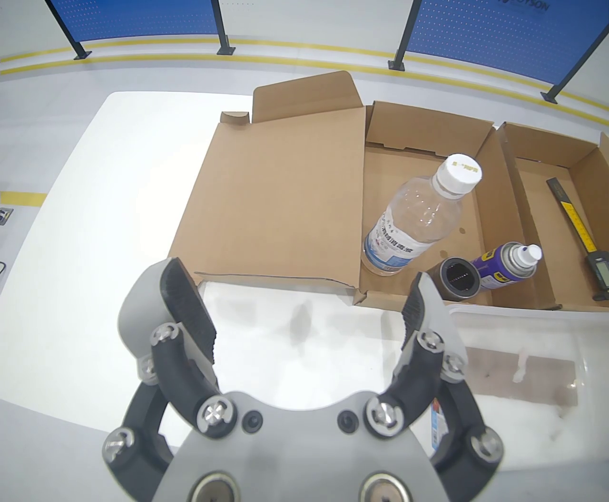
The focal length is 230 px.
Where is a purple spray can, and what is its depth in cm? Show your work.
Location: (504, 265)
Edges: (502, 245), (516, 282)
Apparent span = √((516 − 502)² + (282 − 245)²) = 40 px
Physical span ≈ 4.3 cm
Depth = focal length × physical span ÷ apparent span = 230 × 4.3 ÷ 40 = 24.7 cm
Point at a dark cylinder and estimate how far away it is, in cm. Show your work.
Location: (457, 280)
Edges: (445, 259), (467, 298)
Apparent span = √((467 − 445)² + (298 − 259)²) = 45 px
Physical span ≈ 4.9 cm
Depth = focal length × physical span ÷ apparent span = 230 × 4.9 ÷ 45 = 25.0 cm
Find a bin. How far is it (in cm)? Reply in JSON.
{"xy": [523, 332], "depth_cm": 30.1}
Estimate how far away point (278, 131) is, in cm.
38.9
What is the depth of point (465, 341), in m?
0.295
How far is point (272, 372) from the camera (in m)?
0.282
